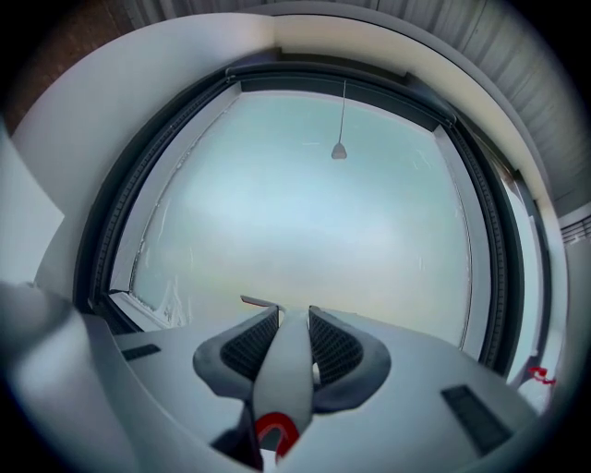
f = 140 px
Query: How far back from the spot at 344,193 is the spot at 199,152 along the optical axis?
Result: The difference in camera distance, the spot at 199,152 minus the spot at 344,193, is 46 mm.
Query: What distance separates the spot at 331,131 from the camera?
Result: The distance between the lens and the spot at 331,131 is 292 mm.
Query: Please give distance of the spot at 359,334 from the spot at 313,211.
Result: The straight-line distance between the spot at 359,334 and the spot at 313,211 is 195 mm.
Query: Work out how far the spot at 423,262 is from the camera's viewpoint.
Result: The estimated depth of the spot at 423,262 from the camera is 200 mm.
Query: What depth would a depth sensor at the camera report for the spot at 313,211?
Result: Relative to the camera, the spot at 313,211 sits at a depth of 230 mm.
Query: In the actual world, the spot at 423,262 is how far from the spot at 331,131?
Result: The vector from the spot at 423,262 to the spot at 331,131 has a length of 354 mm.
